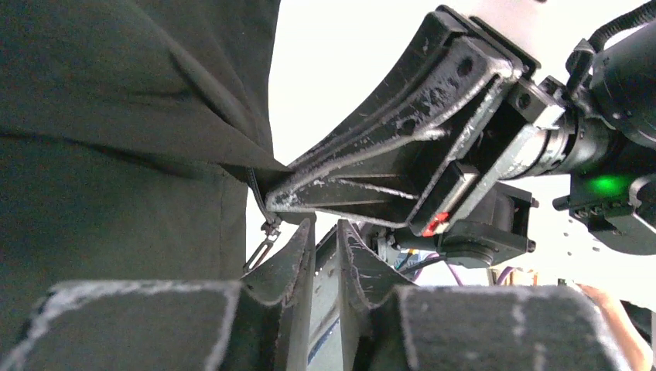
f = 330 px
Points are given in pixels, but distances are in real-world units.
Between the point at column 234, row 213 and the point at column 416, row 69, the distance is 16.3 centimetres.
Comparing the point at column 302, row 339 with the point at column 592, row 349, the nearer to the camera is the point at column 592, row 349.
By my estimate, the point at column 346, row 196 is 17.8 centimetres from the camera.
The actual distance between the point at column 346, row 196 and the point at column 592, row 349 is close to 14.9 centimetres.
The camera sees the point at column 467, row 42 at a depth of 13.3 centimetres.
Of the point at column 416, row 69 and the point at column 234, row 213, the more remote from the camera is the point at column 234, row 213.
